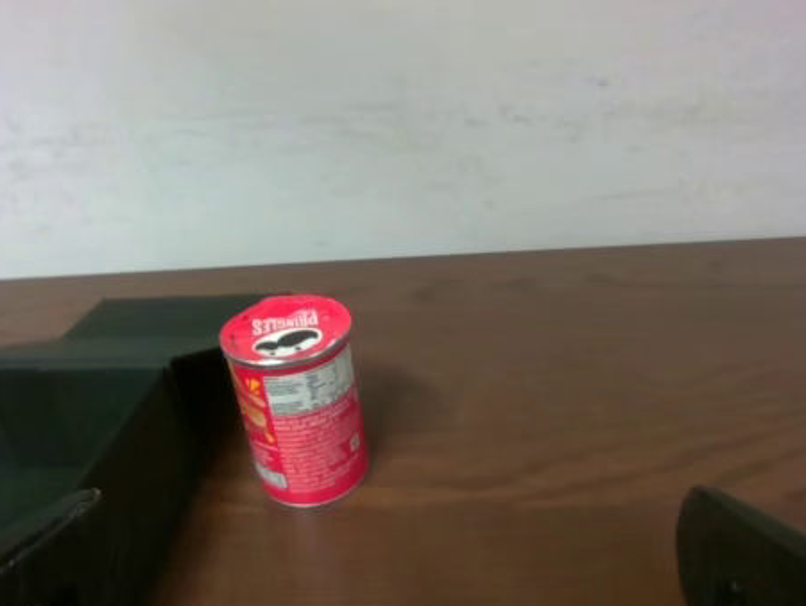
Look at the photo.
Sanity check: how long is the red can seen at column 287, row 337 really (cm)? 11.9
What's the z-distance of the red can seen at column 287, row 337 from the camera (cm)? 30.3
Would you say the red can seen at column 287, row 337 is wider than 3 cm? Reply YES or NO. YES.
